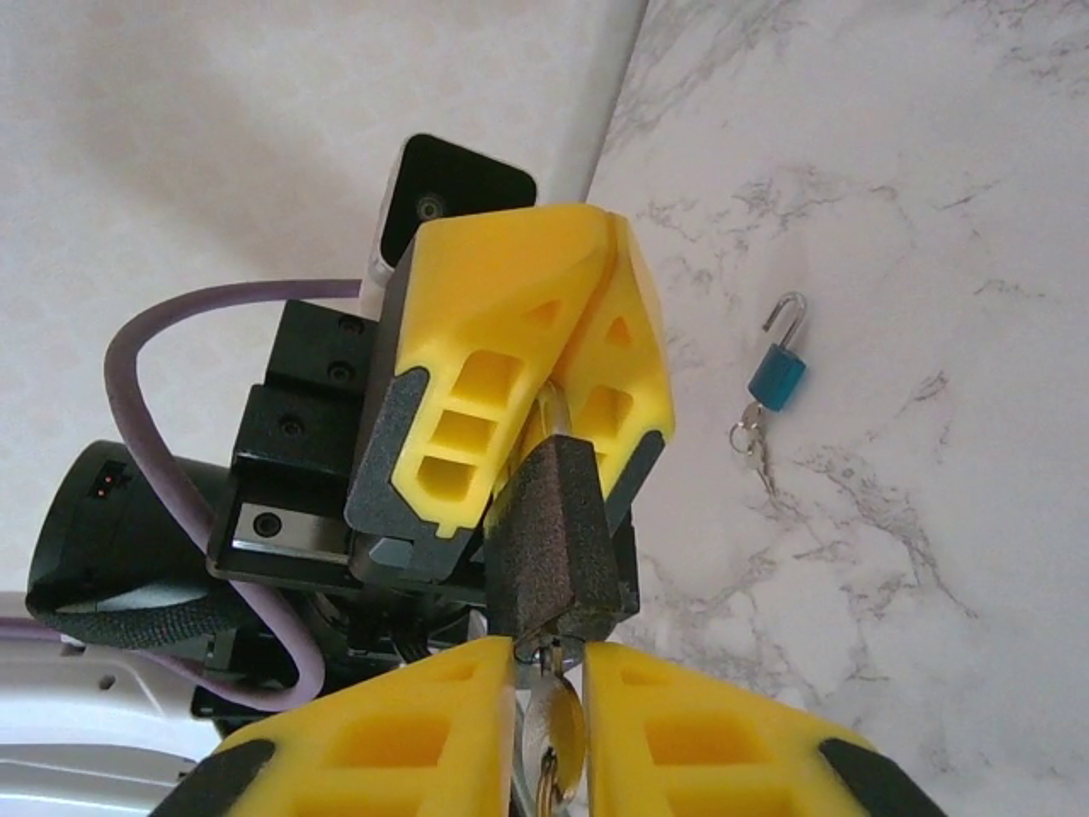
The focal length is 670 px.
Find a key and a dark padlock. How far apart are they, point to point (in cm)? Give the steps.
Key: at (550, 732), depth ≈ 8.9 cm
Dark padlock: at (548, 531), depth ≈ 9.6 cm
Difference in the image plane ≈ 2.6 cm
Depth difference = 9.6 - 8.9 = 0.7 cm
Straight-line distance = √(difference in the image plane² + depth difference²) = √(2.6² + 0.7²) = 2.7 cm
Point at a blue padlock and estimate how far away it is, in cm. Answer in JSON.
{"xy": [780, 375], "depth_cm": 29.7}
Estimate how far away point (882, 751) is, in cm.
21.4
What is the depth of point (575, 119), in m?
0.724
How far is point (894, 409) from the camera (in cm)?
24.7
